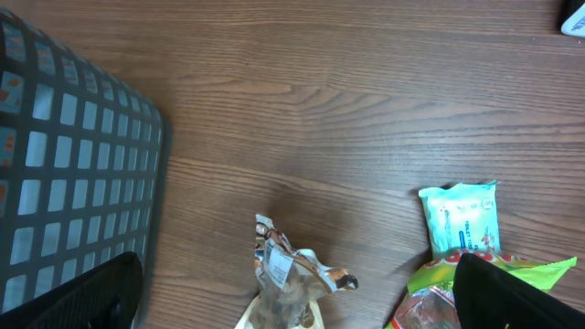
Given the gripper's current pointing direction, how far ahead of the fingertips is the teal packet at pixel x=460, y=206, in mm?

201 mm.

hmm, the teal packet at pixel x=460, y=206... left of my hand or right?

Right.

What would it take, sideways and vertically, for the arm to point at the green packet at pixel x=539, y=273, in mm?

225 mm to the right and 134 mm down.

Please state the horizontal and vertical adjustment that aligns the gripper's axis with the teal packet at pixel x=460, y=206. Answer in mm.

183 mm to the right and 111 mm down.

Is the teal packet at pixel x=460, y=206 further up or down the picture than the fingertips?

Up.

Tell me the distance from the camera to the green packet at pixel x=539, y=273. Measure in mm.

268 mm.

